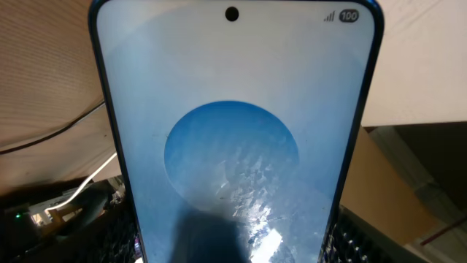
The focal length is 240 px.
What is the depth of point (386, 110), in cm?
64.3
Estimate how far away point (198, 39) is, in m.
0.065
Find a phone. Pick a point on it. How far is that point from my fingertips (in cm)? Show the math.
Where the fingertips would meet: pixel (232, 215), depth ≈ 9.5 cm
Phone: pixel (236, 77), depth ≈ 6.8 cm
Ahead = object depth − fingertip depth = 6.8 − 9.5 = -2.7 cm
Right of the fingertips ≈ 0.1 cm
Down from the fingertips ≈ -4.9 cm
Distance = √(ahead² + right² + down²) = √((-2.7)² + 0.1² + (-4.9)²) = 5.6 cm
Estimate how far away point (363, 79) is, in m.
0.067
